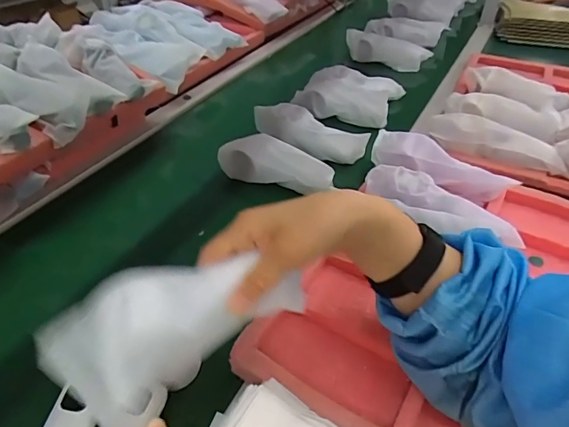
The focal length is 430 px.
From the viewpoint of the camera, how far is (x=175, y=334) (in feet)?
0.893

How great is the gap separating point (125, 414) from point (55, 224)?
53.0 cm

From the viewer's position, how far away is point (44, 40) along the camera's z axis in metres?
0.720

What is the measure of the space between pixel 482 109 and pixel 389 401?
0.534m

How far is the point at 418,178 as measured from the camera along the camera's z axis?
1.811ft

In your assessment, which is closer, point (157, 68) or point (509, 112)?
point (509, 112)

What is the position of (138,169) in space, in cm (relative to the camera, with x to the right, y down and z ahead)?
(-26.7, -8.0, 79.3)

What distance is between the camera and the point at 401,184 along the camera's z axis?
53.8cm

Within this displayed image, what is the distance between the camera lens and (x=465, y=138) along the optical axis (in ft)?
2.212

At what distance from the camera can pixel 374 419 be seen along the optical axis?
38.5cm

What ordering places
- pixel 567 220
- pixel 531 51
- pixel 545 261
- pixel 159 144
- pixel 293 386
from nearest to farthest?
pixel 293 386 < pixel 545 261 < pixel 567 220 < pixel 159 144 < pixel 531 51

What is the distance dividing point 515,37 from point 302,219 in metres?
1.056

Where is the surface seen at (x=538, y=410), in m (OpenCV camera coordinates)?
(0.160, 0.124, 0.273)

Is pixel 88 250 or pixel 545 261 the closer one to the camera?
pixel 545 261

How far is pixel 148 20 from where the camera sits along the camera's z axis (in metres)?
0.878

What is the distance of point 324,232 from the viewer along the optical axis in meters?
0.310

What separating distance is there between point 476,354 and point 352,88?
587 mm

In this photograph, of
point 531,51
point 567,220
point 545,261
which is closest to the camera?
point 545,261

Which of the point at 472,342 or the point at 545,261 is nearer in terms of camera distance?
the point at 472,342

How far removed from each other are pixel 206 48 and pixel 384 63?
1.324 ft

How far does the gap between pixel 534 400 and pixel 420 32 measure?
0.961 metres

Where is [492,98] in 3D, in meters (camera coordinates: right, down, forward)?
(0.356, -0.196, 0.742)

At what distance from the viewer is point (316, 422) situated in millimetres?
360
